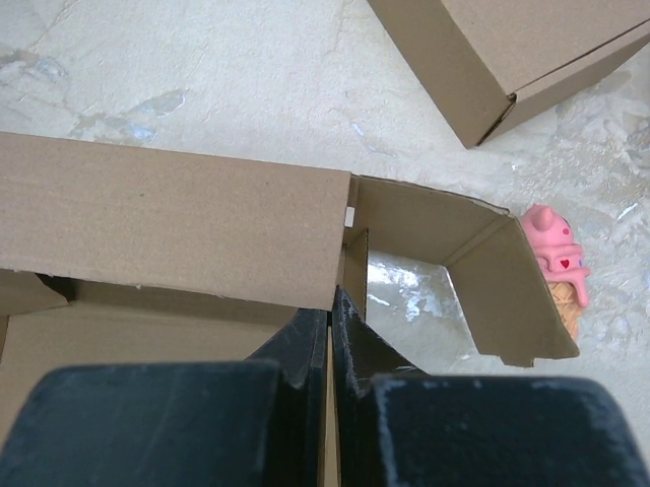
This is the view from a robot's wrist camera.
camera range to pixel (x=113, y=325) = 20 cm
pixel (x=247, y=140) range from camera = 23 cm
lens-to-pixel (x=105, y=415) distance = 3 cm
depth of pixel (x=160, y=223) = 12 cm
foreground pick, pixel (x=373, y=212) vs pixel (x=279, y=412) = pixel (x=279, y=412)
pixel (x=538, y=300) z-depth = 15 cm
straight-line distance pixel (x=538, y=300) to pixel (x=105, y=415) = 15 cm
